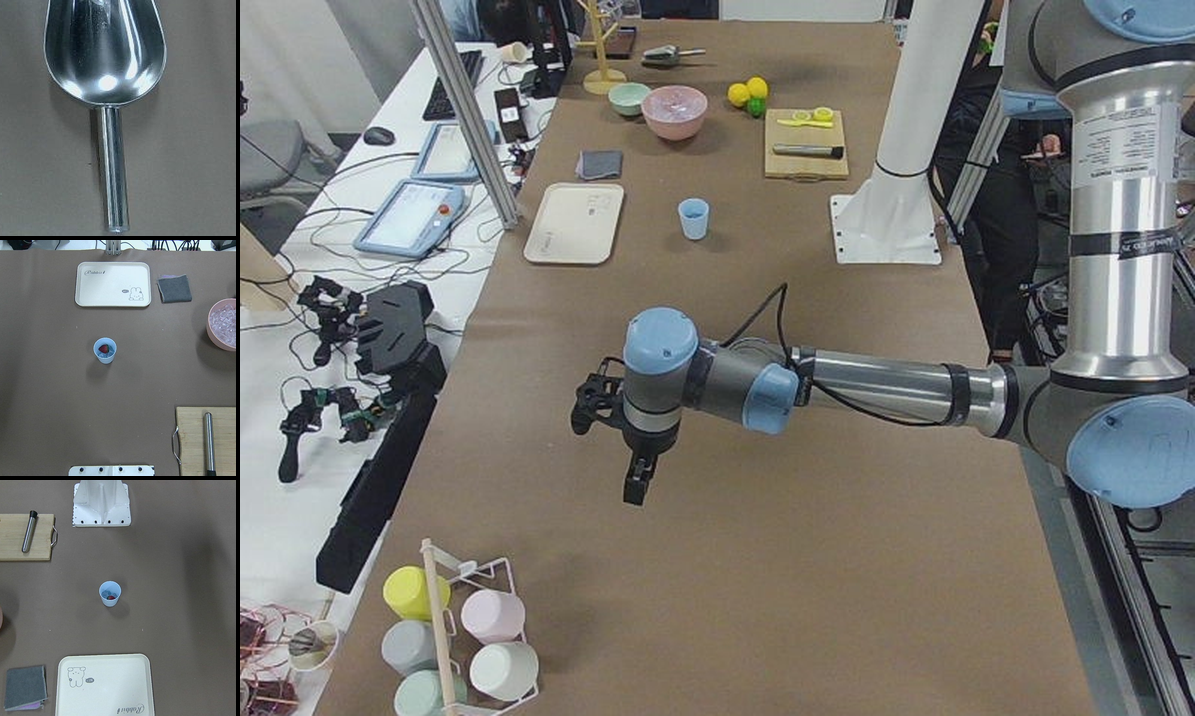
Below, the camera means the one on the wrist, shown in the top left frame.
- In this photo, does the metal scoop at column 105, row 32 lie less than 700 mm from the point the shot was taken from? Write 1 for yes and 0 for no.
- 1
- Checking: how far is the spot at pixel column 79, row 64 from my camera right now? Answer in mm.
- Approximately 353 mm.
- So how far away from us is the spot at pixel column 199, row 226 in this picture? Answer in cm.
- It's about 38.9 cm away.
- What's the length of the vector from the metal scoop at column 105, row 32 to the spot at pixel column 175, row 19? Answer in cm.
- Estimated: 7.3 cm.
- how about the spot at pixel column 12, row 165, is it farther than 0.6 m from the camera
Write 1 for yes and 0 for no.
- 0
